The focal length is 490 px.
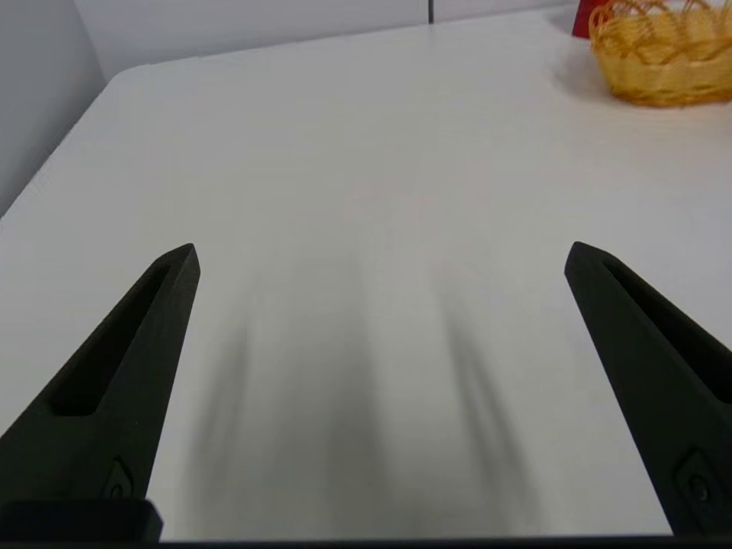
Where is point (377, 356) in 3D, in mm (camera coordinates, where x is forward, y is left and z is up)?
(229, -5, -38)

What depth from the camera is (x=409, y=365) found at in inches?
8.79

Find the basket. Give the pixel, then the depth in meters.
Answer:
(695, 53), 0.347 meters

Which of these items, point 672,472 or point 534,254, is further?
point 534,254

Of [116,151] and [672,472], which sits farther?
[116,151]

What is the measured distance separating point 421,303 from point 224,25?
0.48m

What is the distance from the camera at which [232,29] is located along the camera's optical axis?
572mm

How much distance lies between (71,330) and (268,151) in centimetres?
19.7

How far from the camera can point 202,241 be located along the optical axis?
30.8 centimetres

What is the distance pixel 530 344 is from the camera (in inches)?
8.88

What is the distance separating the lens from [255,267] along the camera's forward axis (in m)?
0.28

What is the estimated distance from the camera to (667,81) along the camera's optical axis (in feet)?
1.15

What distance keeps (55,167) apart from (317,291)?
0.957 ft

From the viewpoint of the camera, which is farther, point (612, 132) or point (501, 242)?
point (612, 132)

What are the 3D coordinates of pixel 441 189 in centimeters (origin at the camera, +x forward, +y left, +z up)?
(32.3, -4.9, 5.5)

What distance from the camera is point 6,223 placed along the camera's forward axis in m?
0.35

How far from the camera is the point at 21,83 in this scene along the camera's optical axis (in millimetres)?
429

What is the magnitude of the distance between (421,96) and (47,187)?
316mm
